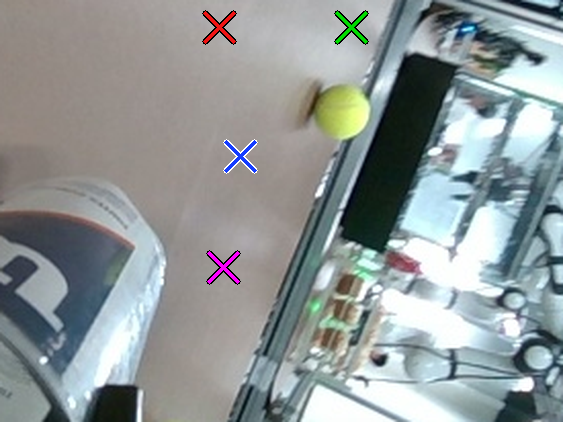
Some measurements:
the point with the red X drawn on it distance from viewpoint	52 centimeters
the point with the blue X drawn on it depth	73 centimeters
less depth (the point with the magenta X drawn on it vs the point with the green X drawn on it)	the point with the magenta X drawn on it
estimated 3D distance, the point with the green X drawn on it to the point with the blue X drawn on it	41 centimeters
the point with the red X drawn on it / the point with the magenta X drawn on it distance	39 centimeters
